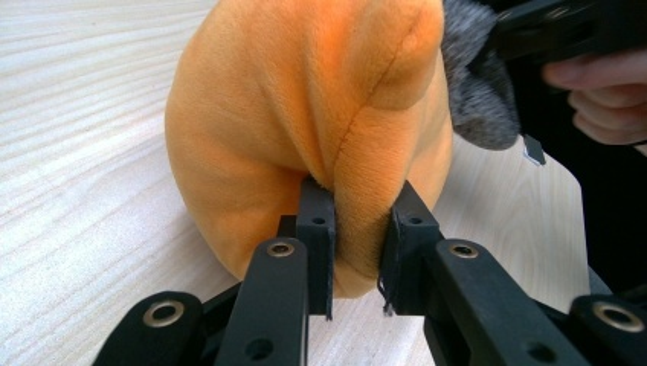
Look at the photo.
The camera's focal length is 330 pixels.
Q: distance between the orange plush toy @ (305, 130) and the surface at (131, 31)?
[a] 21.7 centimeters [b] 10.2 centimeters
a
How far back from the lens is the orange plush toy @ (305, 130)?
[a] 25.0 centimeters [b] 4.6 centimeters [c] 8.1 centimeters [d] 14.2 centimeters
c
i need the depth for the surface at (428, 104)
[a] 6.1 centimeters [b] 8.6 centimeters
b
What's the range from the camera to the surface at (545, 180)?
[a] 17.0 centimeters [b] 65.3 centimeters [c] 33.3 centimeters
c
